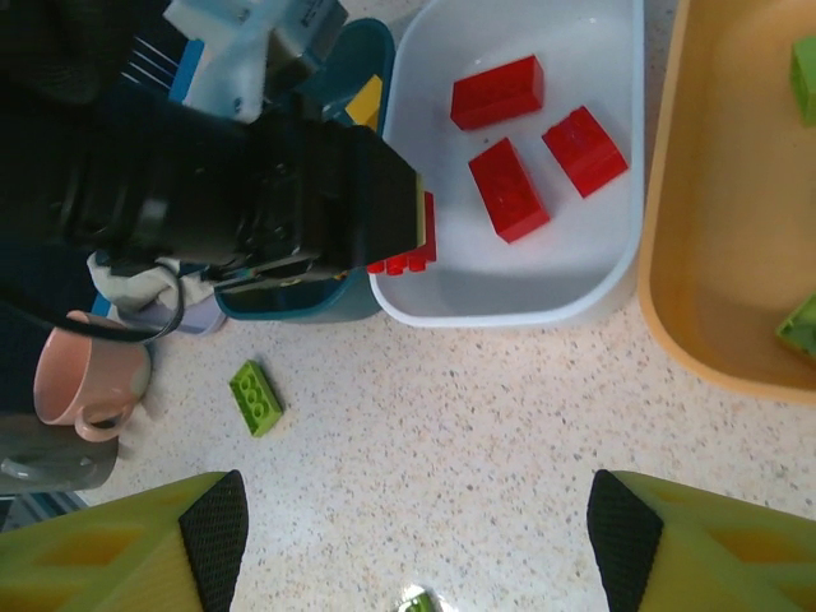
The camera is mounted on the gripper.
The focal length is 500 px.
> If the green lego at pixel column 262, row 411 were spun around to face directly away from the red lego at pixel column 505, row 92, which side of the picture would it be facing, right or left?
left
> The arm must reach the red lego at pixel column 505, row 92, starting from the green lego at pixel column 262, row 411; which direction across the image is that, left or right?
right
